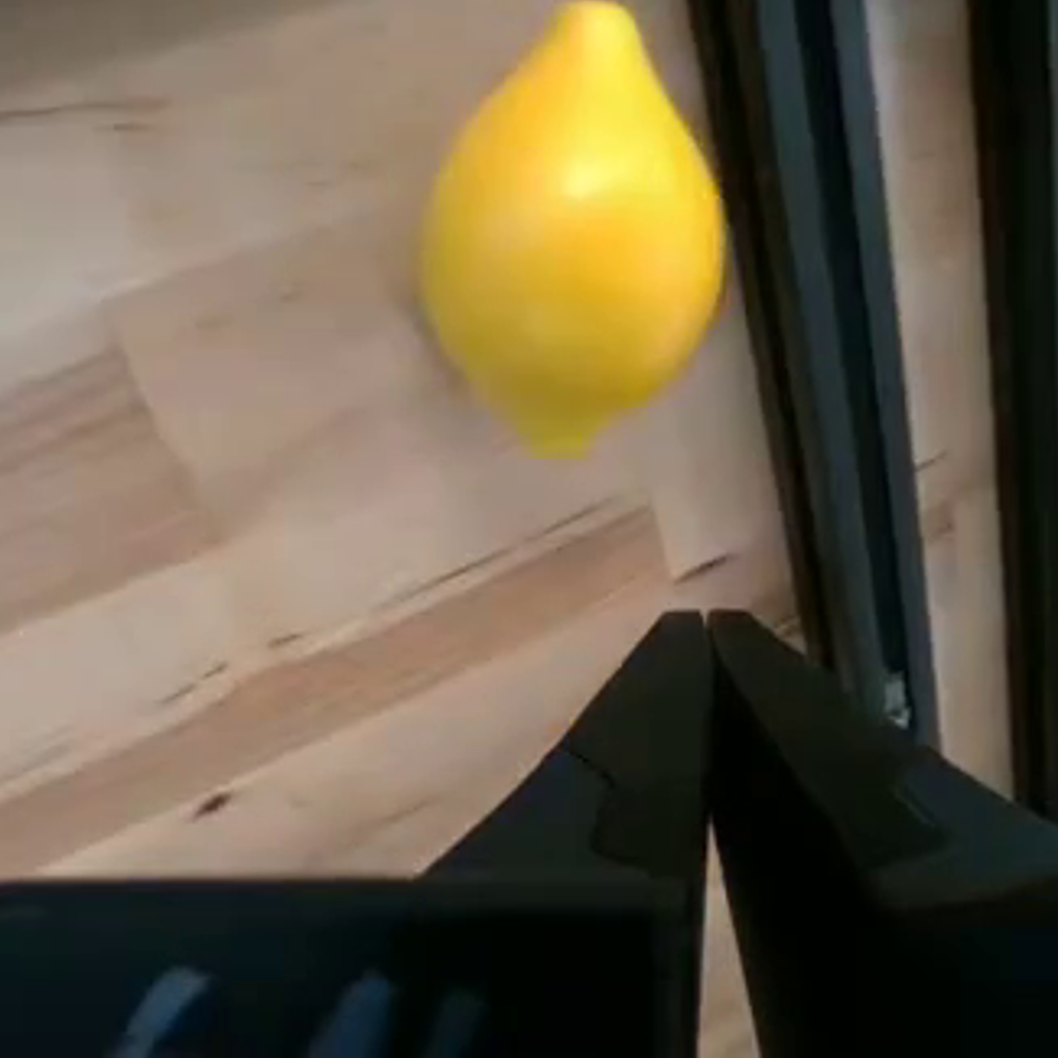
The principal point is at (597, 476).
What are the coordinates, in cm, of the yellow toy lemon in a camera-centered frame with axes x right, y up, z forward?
(-0.4, 3.4, 14.3)
